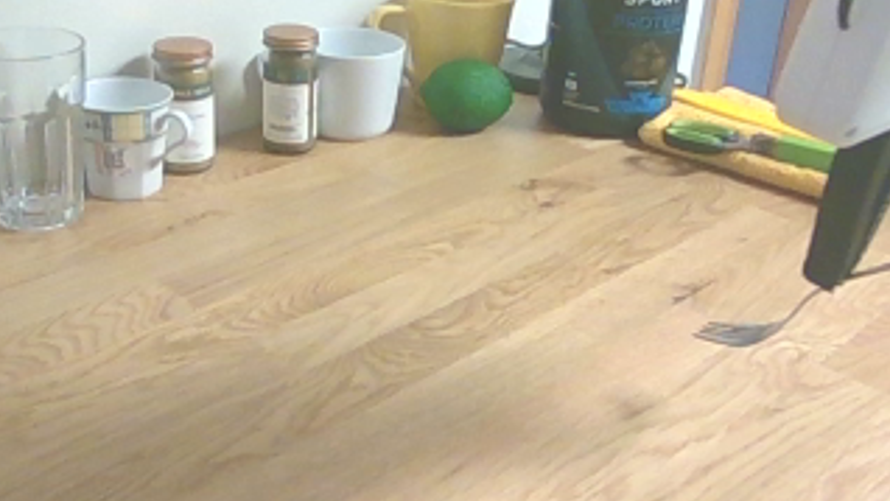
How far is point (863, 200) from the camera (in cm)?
52.2
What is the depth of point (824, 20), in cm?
43.7
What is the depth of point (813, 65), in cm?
44.1
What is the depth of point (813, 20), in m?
0.44
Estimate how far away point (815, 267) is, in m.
0.56
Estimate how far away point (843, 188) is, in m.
0.53
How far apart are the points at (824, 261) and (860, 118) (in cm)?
12.6
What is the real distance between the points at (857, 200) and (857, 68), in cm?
11.6
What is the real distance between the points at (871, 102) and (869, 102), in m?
0.003
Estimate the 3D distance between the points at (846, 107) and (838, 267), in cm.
13.7
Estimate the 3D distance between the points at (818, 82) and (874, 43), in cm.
2.6
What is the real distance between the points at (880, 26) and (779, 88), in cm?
4.6
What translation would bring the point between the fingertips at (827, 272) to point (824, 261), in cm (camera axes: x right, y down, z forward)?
-0.5, -0.6, -0.9
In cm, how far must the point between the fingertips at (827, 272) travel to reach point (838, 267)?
1.5
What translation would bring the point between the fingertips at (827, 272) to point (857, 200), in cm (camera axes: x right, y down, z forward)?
0.0, -3.7, -3.6
